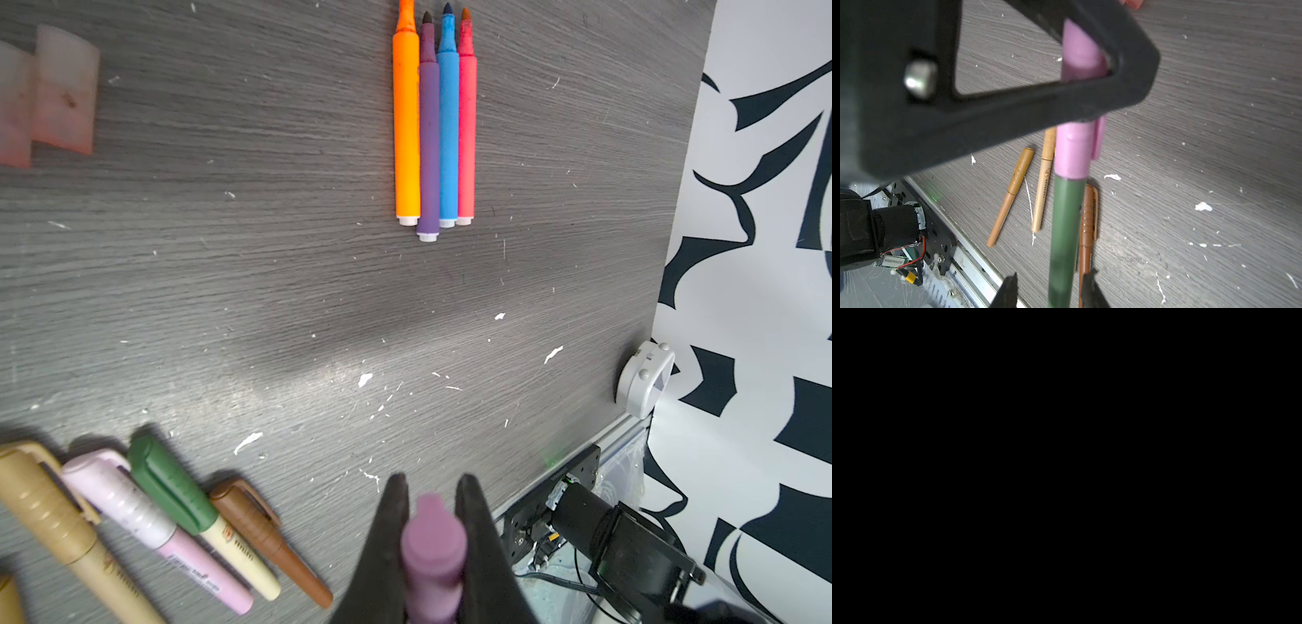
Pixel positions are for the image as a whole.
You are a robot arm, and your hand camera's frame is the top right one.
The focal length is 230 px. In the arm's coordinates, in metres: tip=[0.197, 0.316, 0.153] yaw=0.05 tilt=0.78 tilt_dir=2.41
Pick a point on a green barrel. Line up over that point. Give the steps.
Green barrel: at (1065, 227)
Where the gripper would land: (1053, 283)
Gap right in the image ≈ 0.010 m
Gap up in the image ≈ 0.025 m
Image right, in the arm's axes = (cos(yaw), sin(yaw)) = (cos(0.05), sin(0.05)) = (0.999, 0.050)
Image up, in the arm's axes = (-sin(yaw), cos(yaw)) = (-0.050, 0.999)
Move = gap right × image right + gap up × image up = 0.010 × (0.999, 0.050) + 0.025 × (-0.050, 0.999) = (0.009, 0.025) m
New position = tip + move = (0.197, 0.316) + (0.009, 0.025) = (0.206, 0.341) m
Length of the move = √(0.009² + 0.025²) = 0.027 m
Lined up before the move (within 0.02 m)? 0.027 ≥ 0.02, so no
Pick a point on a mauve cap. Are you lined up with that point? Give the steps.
Mauve cap: at (1073, 152)
Where the gripper would land: (1053, 283)
Gap right in the image ≈ 0.019 m
Gap up in the image ≈ 0.051 m
Image right, in the arm's axes = (cos(yaw), sin(yaw)) = (cos(0.05), sin(0.05)) = (0.999, 0.050)
Image up, in the arm's axes = (-sin(yaw), cos(yaw)) = (-0.050, 0.999)
Move = gap right × image right + gap up × image up = 0.019 × (0.999, 0.050) + 0.051 × (-0.050, 0.999) = (0.016, 0.052) m
New position = tip + move = (0.197, 0.316) + (0.016, 0.052) = (0.213, 0.368) m
Length of the move = √(0.016² + 0.052²) = 0.054 m
Lined up (within 0.02 m)? 0.054 ≥ 0.02, so no
